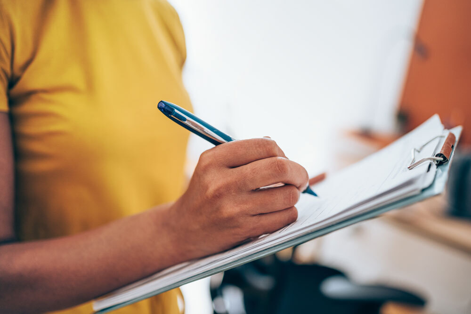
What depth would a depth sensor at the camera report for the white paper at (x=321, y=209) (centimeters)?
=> That's 27.8 cm.
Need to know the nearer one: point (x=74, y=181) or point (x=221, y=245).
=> Closer: point (x=221, y=245)
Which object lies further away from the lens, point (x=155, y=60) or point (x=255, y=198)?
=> Point (x=155, y=60) is further away.
